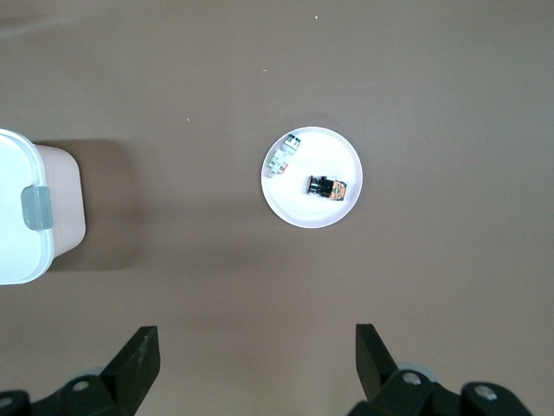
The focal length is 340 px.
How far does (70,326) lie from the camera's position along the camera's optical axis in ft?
2.265

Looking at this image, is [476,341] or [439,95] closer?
[439,95]

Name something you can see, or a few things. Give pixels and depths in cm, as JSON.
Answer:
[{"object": "orange switch", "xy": [325, 186], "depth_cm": 61.8}]

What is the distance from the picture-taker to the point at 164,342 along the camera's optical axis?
687 mm

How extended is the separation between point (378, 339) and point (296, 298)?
1.799 feet

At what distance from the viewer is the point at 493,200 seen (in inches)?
24.56

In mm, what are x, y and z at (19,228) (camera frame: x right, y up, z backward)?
(-393, -29, -502)

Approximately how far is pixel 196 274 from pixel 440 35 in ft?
2.078

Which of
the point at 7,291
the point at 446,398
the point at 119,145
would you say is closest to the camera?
the point at 446,398

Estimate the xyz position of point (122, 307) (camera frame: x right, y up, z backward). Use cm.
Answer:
(-32.0, -20.0, -68.0)

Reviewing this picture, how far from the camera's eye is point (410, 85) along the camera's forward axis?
0.603 metres

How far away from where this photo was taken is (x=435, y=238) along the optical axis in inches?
25.11

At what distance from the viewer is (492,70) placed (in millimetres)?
594

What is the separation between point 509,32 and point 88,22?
756 mm

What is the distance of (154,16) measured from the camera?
60.3cm

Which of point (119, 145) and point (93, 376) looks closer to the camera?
point (93, 376)

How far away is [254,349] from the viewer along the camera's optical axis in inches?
26.84

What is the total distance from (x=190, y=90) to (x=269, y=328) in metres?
0.484
